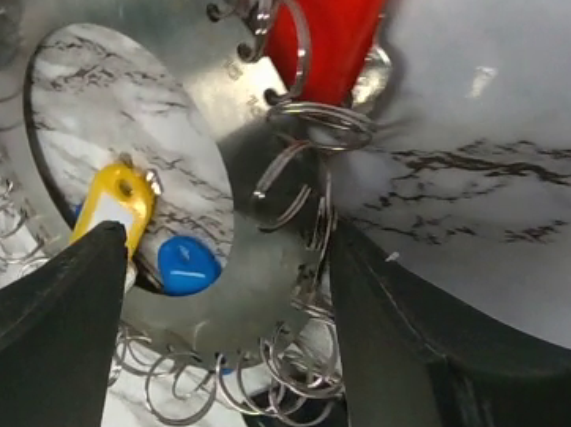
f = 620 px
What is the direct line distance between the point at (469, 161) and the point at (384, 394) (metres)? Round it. 0.06
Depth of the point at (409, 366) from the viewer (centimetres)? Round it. 8
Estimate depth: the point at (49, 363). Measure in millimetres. 93
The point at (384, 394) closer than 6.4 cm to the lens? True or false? false
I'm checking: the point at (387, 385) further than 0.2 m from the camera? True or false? false
